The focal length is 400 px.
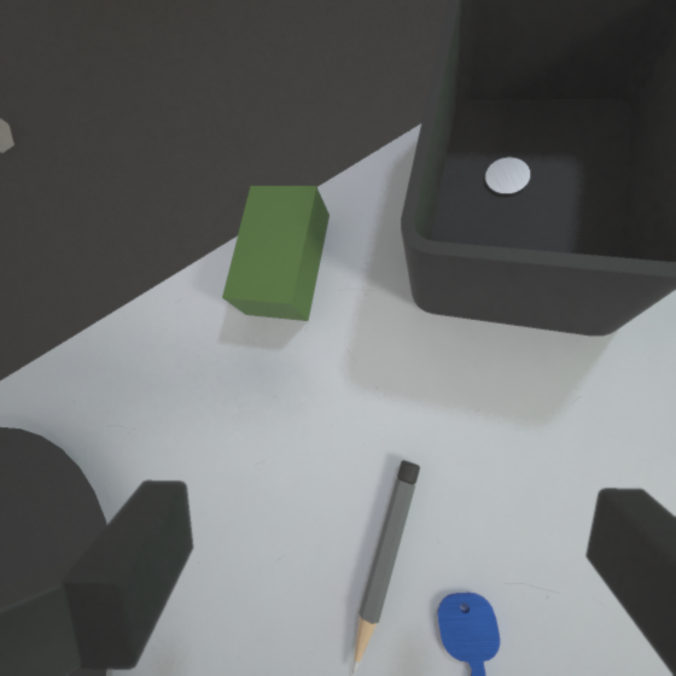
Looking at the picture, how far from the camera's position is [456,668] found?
0.557ft

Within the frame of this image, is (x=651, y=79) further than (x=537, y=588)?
Yes

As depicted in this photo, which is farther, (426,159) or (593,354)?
(593,354)

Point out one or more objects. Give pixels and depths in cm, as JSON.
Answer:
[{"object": "pencil", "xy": [385, 557], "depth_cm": 18.0}, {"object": "key", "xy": [468, 629], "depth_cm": 17.0}, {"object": "coin", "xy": [507, 176], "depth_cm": 22.0}, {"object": "bin", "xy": [578, 153], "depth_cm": 21.6}, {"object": "block", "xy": [278, 252], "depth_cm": 21.4}]

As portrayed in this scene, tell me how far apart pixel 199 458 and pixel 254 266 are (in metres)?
0.112

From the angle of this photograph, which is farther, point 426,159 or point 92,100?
point 92,100

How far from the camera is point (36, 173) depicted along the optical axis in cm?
170.3

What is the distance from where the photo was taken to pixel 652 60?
0.194 m

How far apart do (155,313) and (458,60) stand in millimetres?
230

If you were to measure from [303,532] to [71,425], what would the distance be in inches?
6.45

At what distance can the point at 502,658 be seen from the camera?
167mm

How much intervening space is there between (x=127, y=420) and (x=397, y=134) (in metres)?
1.340

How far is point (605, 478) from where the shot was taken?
0.176 m

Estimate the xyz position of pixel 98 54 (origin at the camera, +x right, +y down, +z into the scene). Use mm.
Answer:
(-1102, -1302, 1829)

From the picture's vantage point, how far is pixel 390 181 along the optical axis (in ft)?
0.798

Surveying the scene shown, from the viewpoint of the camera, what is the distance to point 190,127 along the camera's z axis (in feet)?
5.115

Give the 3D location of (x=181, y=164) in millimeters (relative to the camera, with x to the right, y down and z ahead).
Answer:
(-596, -660, 1515)

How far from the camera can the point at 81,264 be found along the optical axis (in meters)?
1.496
